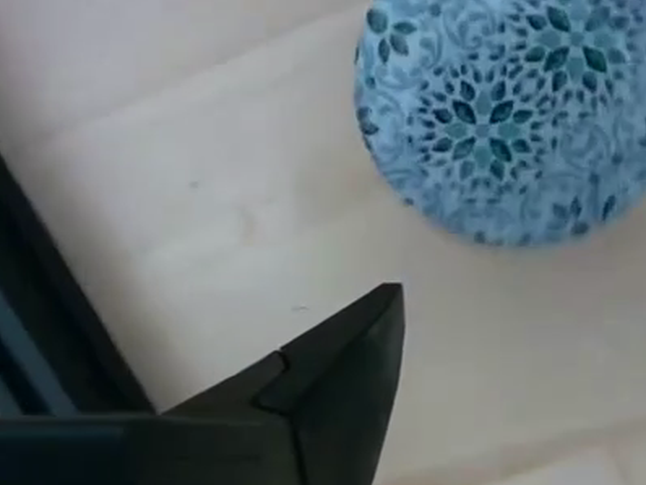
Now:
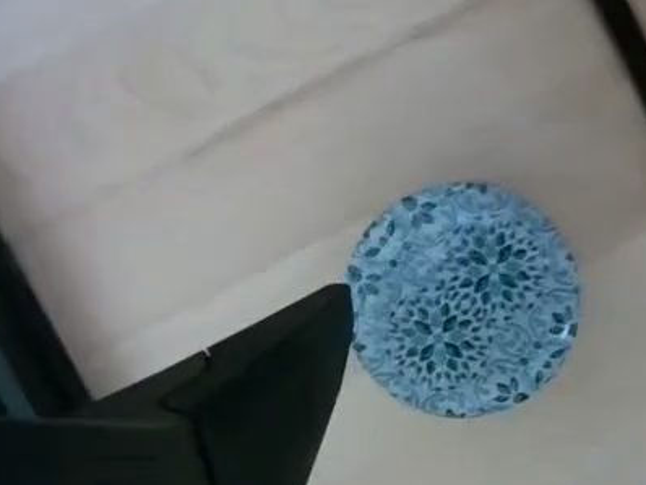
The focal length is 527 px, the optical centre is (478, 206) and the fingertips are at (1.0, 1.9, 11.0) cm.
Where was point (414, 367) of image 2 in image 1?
[443, 166]
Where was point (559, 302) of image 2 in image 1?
out of view
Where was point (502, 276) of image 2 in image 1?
[587, 52]
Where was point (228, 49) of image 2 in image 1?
out of view
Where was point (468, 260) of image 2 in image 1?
[543, 20]
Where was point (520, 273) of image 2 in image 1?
[613, 51]
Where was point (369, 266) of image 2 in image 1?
[399, 11]
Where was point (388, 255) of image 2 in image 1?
out of view
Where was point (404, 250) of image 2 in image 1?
out of view
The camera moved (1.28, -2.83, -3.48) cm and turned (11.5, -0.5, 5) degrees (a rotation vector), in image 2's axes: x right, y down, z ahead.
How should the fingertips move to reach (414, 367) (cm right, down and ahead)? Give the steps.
In image 1: (443, 166)
Lens distortion: small
Without the rotation = (443, 166) rotated by (-11.5, 0.5, -5) degrees = (449, 275)
Shift in y = 275 - 367 = -92 px
Pixels from centre = 275 - 206 = 69 px
Depth = (focal length * move down - pixels from centre * move ahead) / shift = (527 * (-2.83) - 69 * (-3.48)) / (-92) = (-1491.41 - (-240.12)) / (-92) = -1251.29 / (-92) = 13.6 cm
Right of the camera = (x - centre x) * depth / focal length = (414 - 478) * 13.6 / 527 = -1.7 cm
Down from the camera = (y - centre y) * depth / focal length = (367 - 206) * 13.6 / 527 = 4.2 cm
Offset = (right, down, depth) - fingertips = (-1.7, 4.2, 13.6) - (1.0, 1.9, 11.0) = (-2.7, 2.3, 2.6) cm
Between the fingers? no
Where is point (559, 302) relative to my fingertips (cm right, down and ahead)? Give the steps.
In image 1: out of view, so can't triangulate
Depth ≈ 14.3 cm
Right of the camera = (x - centre x) * depth / focal length = (559 - 478) * 14.3 / 527 = 2.2 cm
Down from the camera = (y - centre y) * depth / focal length = (302 - 206) * 14.3 / 527 = 2.6 cm
Offset = (right, down, depth) - fingertips = (2.2, 2.6, 14.3) - (1.0, 1.9, 11.0) = (1.2, 0.7, 3.3) cm
Between the fingers? no
